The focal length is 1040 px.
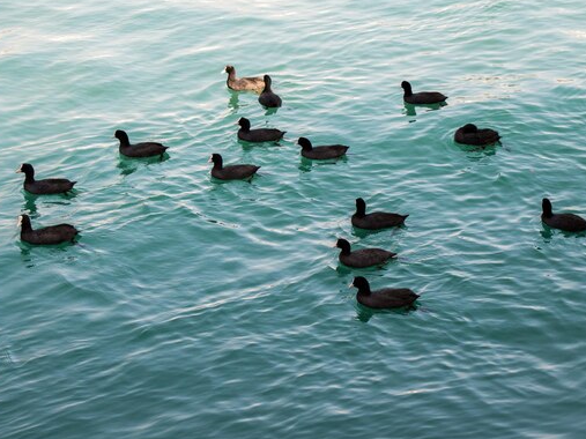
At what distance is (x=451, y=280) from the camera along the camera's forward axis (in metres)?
20.3

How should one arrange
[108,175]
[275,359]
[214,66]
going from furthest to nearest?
[214,66]
[108,175]
[275,359]

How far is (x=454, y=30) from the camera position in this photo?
36708 millimetres

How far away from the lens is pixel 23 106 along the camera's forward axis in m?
32.8

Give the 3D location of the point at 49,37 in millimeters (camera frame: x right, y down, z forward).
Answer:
(-9033, -6744, 38710)

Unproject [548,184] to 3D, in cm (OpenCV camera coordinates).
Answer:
(602, -83, 2450)

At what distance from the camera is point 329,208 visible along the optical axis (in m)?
24.3

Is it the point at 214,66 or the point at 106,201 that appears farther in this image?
the point at 214,66

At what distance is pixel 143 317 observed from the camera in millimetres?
20014

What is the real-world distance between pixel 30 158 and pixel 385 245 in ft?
37.5

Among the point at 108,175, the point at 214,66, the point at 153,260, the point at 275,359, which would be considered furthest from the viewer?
the point at 214,66

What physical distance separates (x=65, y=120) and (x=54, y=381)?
14733 mm

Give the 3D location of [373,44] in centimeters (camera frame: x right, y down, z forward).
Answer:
(280, -606, 3601)

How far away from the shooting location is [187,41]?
37.9 meters

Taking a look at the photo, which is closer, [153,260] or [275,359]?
[275,359]

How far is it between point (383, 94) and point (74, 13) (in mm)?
15748

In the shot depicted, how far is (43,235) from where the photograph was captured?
923 inches

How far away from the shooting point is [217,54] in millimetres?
36247

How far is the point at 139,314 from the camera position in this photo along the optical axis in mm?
20141

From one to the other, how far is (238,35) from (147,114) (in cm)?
810

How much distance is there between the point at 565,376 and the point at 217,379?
580 cm

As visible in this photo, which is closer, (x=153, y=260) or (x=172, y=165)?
(x=153, y=260)

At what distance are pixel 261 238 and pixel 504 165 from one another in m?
6.69
